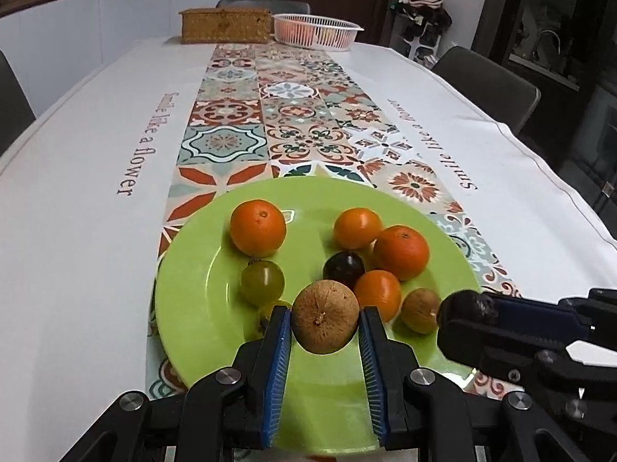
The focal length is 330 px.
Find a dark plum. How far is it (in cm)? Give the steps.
Location: (343, 268)
Endpoints: (326, 261), (363, 274)
Size in pixels = sqrt((363 - 326)**2 + (274 - 261)**2) = 39 px
True size ~ 2.5 cm
Distance from the camera = focal length * true size / size in pixels = 330 * 2.5 / 39 = 21.2 cm
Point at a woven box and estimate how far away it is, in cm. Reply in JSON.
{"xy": [225, 25], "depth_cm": 72.9}
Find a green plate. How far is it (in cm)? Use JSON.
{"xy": [201, 329], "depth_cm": 17.0}
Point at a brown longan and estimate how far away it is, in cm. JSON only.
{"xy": [420, 310], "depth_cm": 18.8}
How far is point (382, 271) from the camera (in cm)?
20.0
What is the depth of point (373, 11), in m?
1.958
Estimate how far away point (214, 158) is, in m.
0.321
